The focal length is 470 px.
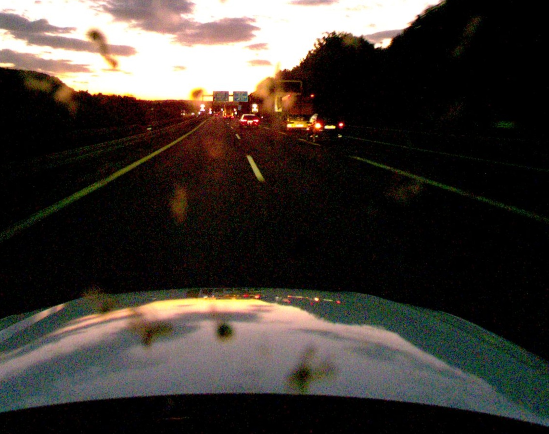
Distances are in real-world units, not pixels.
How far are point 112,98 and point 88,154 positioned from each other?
843 centimetres

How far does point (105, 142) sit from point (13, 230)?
8.81m

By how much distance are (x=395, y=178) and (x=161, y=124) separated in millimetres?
18703

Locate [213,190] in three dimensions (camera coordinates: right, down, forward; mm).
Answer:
(-1236, -507, 9476)

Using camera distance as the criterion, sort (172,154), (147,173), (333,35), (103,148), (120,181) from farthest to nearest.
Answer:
(333,35) > (172,154) > (103,148) > (147,173) > (120,181)

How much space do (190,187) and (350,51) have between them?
64.1 meters

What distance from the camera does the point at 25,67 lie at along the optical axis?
1041 centimetres

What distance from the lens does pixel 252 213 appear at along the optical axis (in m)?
7.42

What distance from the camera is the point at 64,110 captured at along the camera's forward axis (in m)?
13.2

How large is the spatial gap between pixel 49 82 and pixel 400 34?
51.1 meters

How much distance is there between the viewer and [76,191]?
9.63 meters

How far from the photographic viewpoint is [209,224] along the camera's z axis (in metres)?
6.75

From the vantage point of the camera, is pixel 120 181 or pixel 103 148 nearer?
pixel 120 181

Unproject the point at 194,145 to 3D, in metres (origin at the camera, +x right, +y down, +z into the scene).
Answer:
(-4.03, -3.45, 23.15)

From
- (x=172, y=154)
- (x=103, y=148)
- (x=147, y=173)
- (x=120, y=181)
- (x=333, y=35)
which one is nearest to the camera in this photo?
(x=120, y=181)

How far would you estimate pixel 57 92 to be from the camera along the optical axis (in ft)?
35.9

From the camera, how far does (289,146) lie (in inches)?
870

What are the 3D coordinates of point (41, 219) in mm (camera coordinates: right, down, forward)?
(-3402, 74, 6647)

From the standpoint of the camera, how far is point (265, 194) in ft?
30.0

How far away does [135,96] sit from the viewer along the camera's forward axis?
20856mm

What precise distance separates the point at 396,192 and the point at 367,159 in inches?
263
